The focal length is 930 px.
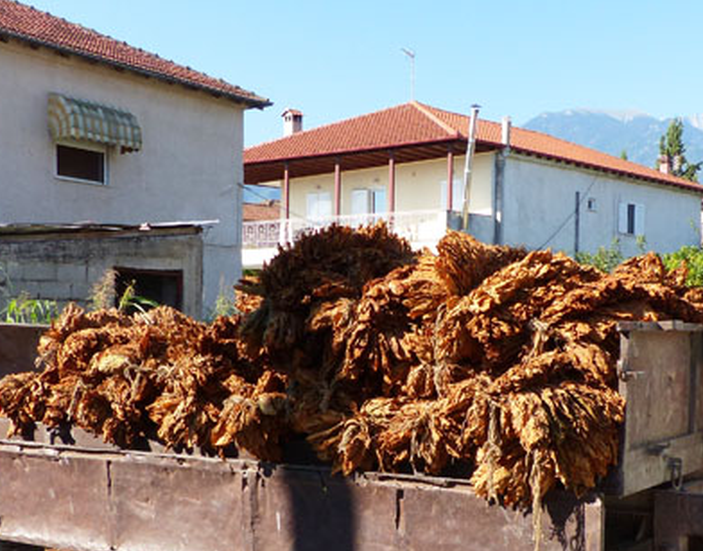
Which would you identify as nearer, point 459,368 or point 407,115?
point 459,368

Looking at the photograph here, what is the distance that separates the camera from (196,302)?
1563 cm

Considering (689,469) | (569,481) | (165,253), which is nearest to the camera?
(569,481)

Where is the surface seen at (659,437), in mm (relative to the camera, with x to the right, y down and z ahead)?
(1209, 637, 3693)

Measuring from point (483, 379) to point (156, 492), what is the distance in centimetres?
169

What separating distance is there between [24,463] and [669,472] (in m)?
3.09

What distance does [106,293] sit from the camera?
12515 mm

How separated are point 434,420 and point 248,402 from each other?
84 centimetres

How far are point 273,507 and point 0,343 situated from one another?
3741 millimetres

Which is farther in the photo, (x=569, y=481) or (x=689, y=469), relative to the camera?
(x=689, y=469)

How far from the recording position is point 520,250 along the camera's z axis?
160 inches

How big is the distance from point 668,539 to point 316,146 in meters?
29.6

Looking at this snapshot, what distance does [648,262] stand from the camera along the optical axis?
4.13 meters

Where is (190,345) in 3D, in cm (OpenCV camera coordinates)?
(-77, 33, 442)

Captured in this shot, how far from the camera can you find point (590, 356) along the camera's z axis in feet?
11.1

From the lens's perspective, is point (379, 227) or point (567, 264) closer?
point (567, 264)

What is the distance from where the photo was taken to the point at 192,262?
1557 centimetres

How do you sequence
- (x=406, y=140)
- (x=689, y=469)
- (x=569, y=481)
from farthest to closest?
(x=406, y=140)
(x=689, y=469)
(x=569, y=481)

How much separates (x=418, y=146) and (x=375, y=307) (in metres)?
25.8

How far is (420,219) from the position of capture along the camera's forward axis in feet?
89.8

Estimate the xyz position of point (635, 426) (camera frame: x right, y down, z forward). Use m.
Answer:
(1.04, 0.55, 3.44)

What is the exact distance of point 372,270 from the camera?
4.31m

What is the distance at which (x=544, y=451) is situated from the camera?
3210mm
